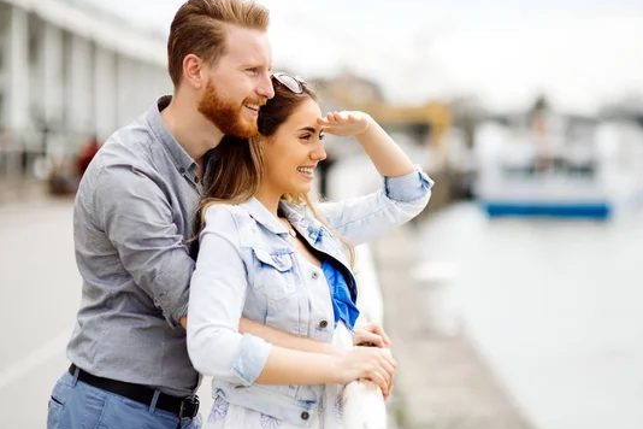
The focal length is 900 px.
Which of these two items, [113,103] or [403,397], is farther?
[113,103]

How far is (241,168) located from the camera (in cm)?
234

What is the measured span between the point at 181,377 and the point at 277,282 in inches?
17.9

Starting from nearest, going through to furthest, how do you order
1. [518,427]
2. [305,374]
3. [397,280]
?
[305,374], [518,427], [397,280]

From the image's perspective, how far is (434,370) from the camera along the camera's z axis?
8.61 meters

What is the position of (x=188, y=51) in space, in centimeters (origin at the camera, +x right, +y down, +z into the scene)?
(-35, -42, 234)

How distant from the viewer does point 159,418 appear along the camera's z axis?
7.84ft

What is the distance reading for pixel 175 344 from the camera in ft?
7.80

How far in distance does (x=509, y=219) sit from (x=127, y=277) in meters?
44.8

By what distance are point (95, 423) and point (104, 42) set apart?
148ft

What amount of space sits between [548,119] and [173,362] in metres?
80.4

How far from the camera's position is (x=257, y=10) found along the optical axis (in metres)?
2.35

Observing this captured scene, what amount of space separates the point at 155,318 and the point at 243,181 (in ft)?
1.39

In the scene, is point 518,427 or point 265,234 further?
point 518,427

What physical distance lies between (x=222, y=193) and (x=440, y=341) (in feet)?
25.6

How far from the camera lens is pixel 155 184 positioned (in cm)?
225

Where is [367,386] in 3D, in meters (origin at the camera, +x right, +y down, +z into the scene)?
(0.10, 0.38, 1.99)

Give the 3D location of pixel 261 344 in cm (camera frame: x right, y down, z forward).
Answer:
(-13, 29, 200)

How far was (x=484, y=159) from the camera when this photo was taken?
2297 inches

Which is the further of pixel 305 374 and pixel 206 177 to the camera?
pixel 206 177

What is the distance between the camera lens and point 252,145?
7.60ft

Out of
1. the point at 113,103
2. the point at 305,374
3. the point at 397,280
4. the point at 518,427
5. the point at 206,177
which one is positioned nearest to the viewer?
the point at 305,374

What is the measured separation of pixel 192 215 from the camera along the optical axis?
7.72 ft
